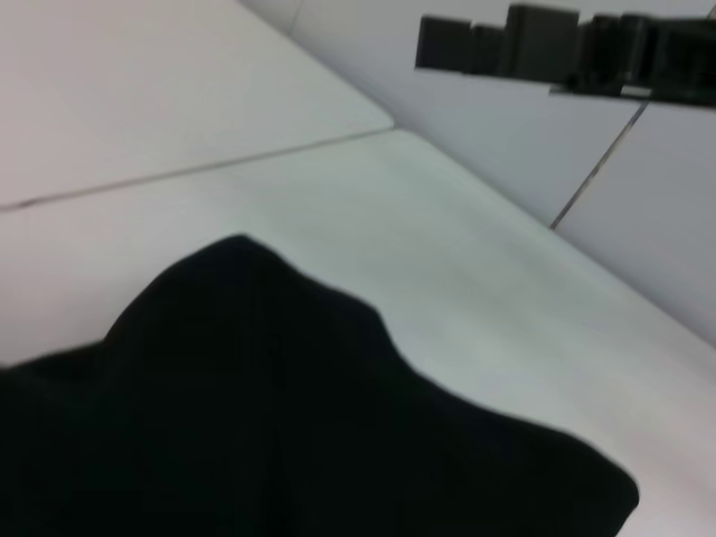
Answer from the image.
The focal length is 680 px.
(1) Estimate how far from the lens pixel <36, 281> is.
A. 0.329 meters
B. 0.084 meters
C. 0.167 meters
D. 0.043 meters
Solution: A
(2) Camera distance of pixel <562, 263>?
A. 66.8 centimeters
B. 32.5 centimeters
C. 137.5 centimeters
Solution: A
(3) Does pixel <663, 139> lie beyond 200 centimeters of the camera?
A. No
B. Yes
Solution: A
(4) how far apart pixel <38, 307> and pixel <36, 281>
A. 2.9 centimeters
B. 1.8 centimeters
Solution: B
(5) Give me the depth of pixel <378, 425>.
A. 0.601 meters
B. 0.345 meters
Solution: B
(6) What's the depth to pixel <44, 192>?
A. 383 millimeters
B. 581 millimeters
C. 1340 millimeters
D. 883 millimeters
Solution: A
